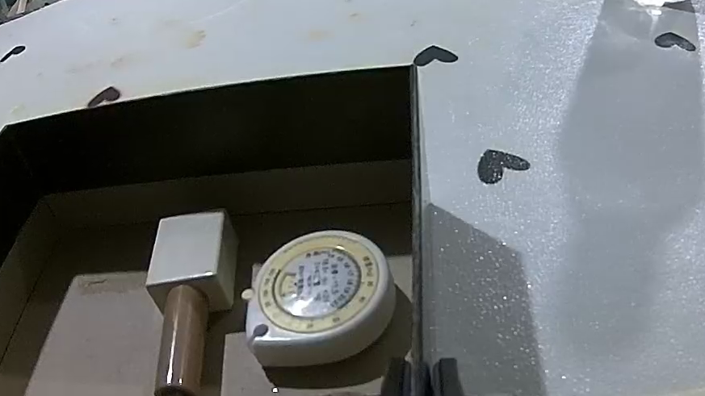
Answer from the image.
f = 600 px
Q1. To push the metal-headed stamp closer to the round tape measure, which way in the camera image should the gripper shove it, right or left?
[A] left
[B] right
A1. [B]

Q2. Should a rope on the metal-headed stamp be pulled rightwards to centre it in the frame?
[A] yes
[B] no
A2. [A]

